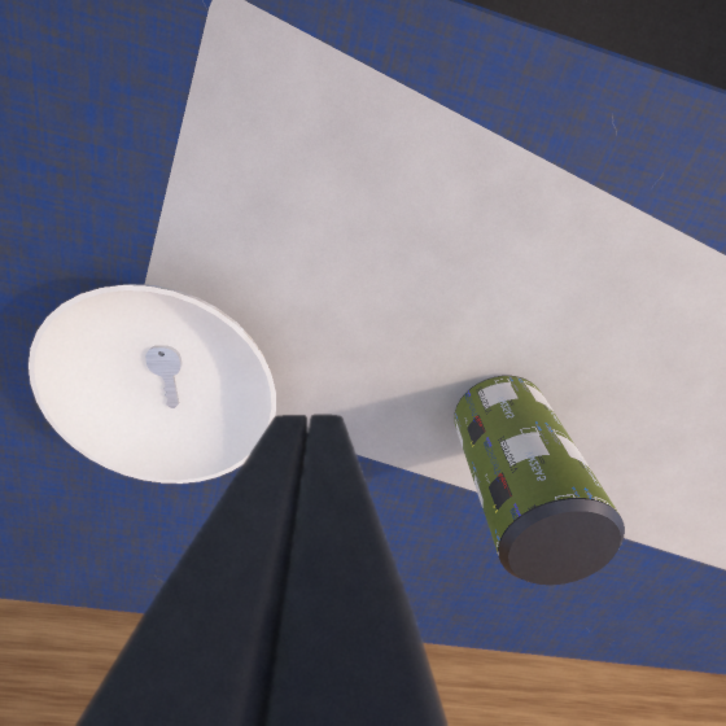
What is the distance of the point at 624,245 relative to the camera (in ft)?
0.96

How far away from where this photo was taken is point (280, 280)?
29.5cm

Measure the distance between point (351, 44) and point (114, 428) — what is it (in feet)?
0.90

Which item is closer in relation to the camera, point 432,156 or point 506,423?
point 432,156

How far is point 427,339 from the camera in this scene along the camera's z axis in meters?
0.32

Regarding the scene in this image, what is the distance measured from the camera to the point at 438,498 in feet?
1.31

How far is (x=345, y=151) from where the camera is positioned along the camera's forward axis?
25.9cm

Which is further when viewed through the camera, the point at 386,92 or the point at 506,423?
the point at 506,423

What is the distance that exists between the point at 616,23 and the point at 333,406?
0.86m

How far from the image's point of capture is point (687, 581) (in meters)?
0.47

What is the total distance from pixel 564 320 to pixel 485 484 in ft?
0.41

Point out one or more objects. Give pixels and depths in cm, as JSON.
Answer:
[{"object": "key", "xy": [165, 370], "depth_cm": 31.5}, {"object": "bowl", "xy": [130, 399], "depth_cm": 32.9}, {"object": "can", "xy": [534, 485], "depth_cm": 24.7}]

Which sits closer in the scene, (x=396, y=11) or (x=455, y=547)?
(x=396, y=11)

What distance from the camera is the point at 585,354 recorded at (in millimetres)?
332

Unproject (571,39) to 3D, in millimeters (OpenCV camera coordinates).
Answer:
(104, -161, 238)

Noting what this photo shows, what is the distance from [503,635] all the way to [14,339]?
0.52m

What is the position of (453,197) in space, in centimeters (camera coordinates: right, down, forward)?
(5.2, -9.5, 27.4)

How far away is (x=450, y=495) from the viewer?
1.302 feet
